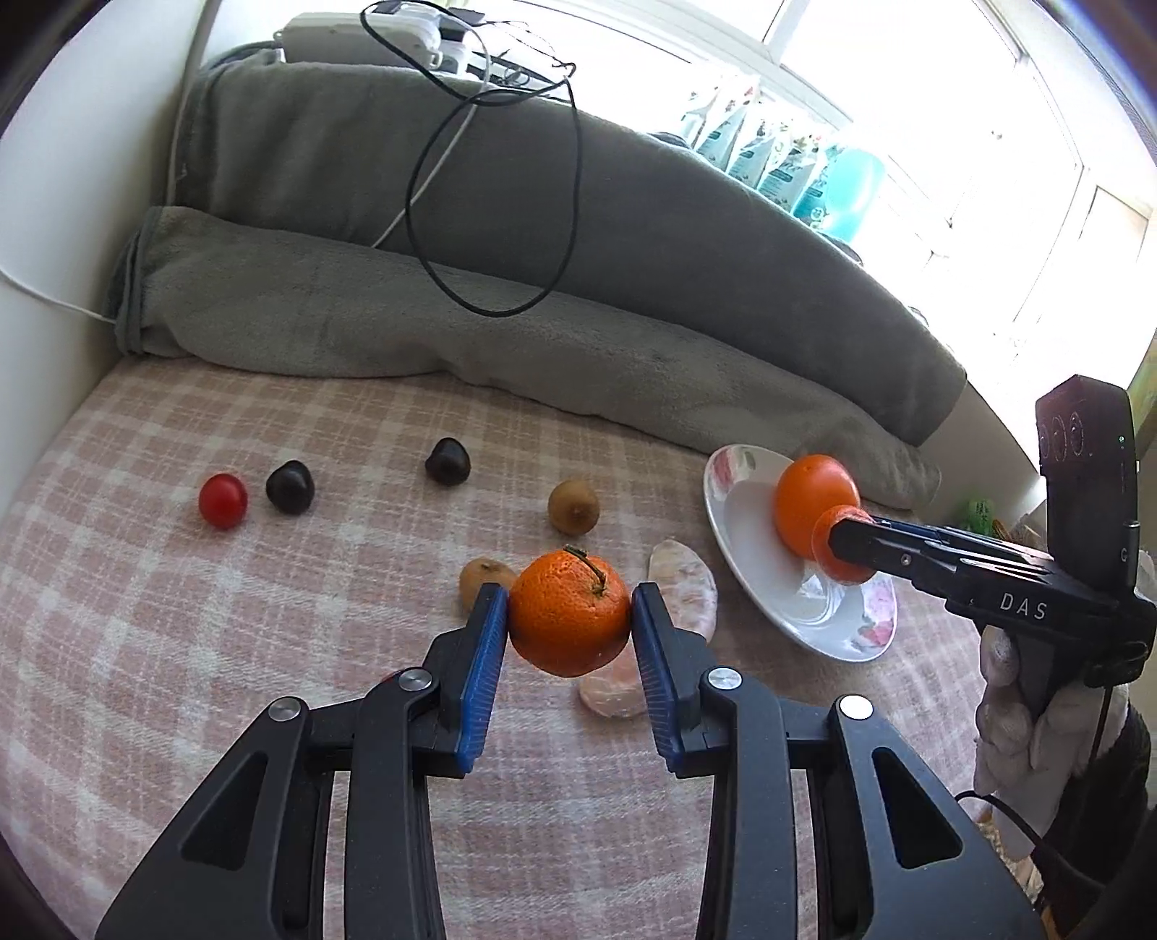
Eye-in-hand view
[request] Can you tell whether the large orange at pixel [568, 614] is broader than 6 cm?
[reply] no
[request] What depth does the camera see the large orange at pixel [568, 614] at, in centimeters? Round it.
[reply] around 11 cm
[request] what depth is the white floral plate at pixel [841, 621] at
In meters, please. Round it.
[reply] around 0.25 m
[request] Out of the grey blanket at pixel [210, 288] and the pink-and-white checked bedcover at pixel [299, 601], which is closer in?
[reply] the pink-and-white checked bedcover
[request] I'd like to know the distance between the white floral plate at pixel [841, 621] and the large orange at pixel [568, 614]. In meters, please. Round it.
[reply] around 0.24 m
